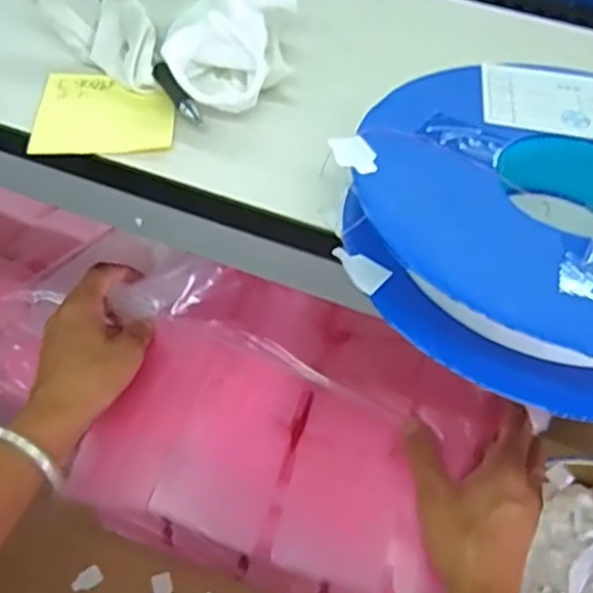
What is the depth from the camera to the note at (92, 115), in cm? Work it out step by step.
Edge pixels: (35, 116), (175, 117)
Physical size across the line of sight ≈ 7.9 cm
Apparent size = √((175 − 35)² + (117 − 116)²) = 140 px
Focal length ≈ 690 px
Distance = focal length × physical size ÷ apparent size = 690 × 7.9 ÷ 140 = 38.9 cm
